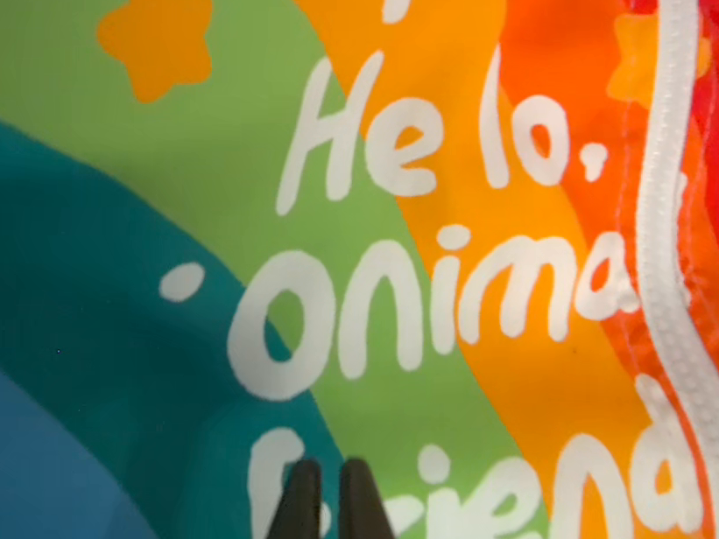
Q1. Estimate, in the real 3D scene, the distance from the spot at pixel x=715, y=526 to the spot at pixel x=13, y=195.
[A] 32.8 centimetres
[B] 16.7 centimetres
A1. [B] 16.7 centimetres

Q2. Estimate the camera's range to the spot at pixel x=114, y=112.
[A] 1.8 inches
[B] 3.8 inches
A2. [B] 3.8 inches

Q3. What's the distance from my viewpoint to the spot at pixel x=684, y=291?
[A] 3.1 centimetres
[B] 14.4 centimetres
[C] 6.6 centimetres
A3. [B] 14.4 centimetres

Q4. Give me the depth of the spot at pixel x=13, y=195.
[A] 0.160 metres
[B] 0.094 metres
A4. [B] 0.094 metres

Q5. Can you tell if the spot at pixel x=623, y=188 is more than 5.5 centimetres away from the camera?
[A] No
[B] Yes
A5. [B] Yes

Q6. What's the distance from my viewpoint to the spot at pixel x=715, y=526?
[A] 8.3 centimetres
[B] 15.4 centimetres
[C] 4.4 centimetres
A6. [B] 15.4 centimetres

